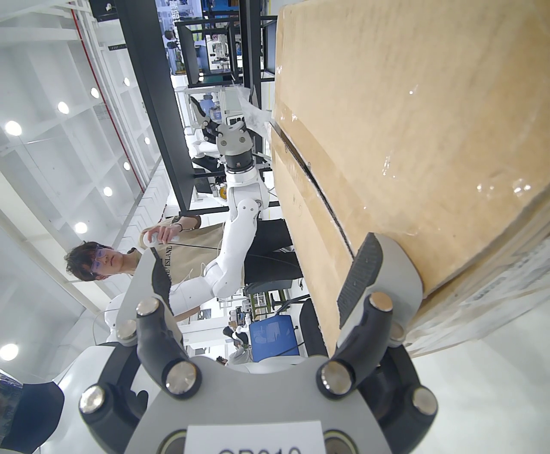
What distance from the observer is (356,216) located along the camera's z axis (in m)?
0.124

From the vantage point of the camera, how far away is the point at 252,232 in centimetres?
55.1

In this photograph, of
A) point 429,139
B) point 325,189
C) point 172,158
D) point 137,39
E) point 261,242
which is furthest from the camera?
point 261,242

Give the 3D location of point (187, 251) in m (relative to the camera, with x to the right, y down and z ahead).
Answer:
(-0.402, 0.127, 0.986)

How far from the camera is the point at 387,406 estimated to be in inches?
2.45

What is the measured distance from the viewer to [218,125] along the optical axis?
16.70 inches

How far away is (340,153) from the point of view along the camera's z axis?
13.2 centimetres

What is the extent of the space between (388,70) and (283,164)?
19.6 centimetres

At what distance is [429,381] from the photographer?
28.5 cm

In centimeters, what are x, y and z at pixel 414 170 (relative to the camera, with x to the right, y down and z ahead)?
(5.4, -2.1, 7.8)

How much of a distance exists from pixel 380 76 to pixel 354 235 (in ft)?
0.272

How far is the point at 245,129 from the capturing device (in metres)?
0.423

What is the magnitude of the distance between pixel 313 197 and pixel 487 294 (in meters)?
0.130

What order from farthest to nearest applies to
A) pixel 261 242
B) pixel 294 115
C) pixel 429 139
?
pixel 261 242 → pixel 294 115 → pixel 429 139

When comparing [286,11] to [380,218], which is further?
[286,11]

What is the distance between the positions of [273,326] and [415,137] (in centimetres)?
137.7

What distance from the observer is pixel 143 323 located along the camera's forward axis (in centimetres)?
7.0

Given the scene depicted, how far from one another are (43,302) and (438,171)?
4419mm

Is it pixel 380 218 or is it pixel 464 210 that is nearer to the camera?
pixel 464 210

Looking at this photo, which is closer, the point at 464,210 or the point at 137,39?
the point at 464,210

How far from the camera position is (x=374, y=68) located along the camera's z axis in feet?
0.294

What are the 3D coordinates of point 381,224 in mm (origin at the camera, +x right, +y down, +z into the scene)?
(53, 0, 101)

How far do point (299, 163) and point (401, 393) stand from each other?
19.3 centimetres
